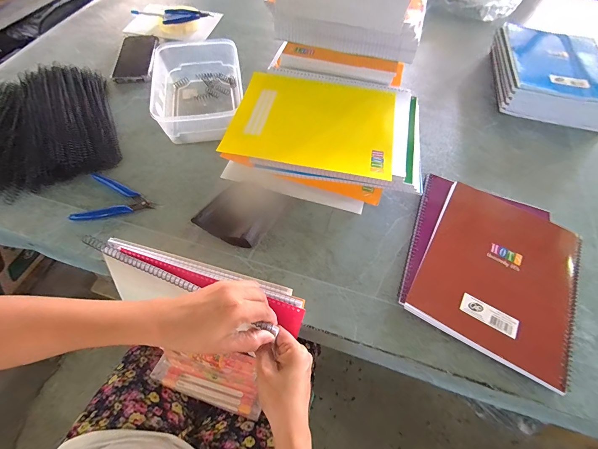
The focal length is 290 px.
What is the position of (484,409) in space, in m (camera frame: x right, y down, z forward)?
(0.656, 0.652, 1.024)

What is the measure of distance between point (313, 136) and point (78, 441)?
0.56 m

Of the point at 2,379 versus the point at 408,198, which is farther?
the point at 2,379

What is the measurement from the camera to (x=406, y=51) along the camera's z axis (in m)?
0.49

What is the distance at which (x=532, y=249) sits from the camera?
0.43 metres

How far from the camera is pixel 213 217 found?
0.43 meters

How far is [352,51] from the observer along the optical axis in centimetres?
51.0

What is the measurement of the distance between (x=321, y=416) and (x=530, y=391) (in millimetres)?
868

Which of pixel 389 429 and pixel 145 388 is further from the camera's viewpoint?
pixel 389 429

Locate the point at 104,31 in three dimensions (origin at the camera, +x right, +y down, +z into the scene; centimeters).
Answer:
(-52.8, -52.2, 78.5)

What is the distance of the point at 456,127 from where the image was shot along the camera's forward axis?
0.58 m

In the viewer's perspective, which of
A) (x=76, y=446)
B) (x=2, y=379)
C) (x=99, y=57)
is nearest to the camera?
(x=76, y=446)

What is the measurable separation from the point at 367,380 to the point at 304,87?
1.02 metres

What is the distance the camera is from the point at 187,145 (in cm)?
54.5

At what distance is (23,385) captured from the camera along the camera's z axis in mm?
1121

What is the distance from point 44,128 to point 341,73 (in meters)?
0.54

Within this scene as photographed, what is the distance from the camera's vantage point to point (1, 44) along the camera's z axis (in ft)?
3.41

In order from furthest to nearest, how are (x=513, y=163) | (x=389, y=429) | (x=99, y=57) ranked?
1. (x=389, y=429)
2. (x=99, y=57)
3. (x=513, y=163)

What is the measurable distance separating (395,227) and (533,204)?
249 mm

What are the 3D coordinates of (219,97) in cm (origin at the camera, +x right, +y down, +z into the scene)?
(-16.7, -26.6, 60.7)

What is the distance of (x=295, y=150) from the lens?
0.43m

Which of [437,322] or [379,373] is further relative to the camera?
[379,373]

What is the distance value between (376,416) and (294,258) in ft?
2.99
